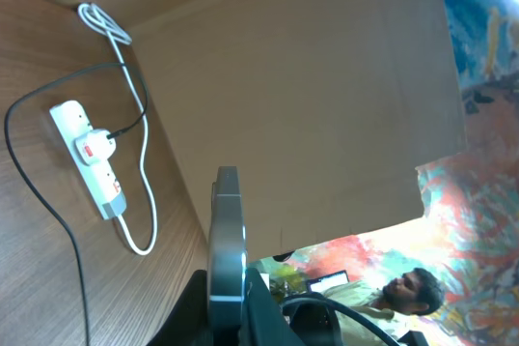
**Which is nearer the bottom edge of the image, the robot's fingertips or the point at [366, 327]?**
The point at [366, 327] is closer to the bottom edge than the robot's fingertips.

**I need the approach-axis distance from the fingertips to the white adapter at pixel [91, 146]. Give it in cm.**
37.4 cm forward.

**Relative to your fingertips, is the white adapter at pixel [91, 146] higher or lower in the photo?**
In the photo, the white adapter at pixel [91, 146] appears higher than the fingertips.

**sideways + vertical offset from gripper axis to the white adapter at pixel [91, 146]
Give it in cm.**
You'd move 20.5 cm left and 9.8 cm down.

